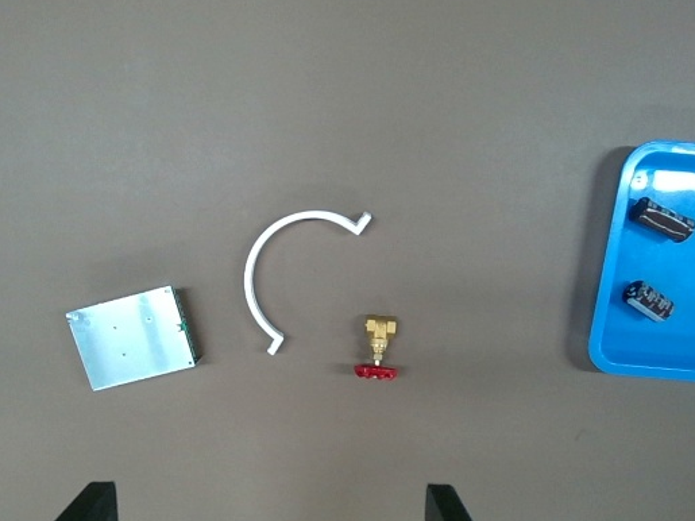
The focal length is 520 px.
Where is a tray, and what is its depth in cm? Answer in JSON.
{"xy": [676, 362], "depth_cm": 63.0}
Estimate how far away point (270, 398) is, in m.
0.66
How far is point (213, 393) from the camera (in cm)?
65.6
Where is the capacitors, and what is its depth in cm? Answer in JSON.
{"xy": [649, 300], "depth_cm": 59.3}
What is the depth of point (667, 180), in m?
0.59
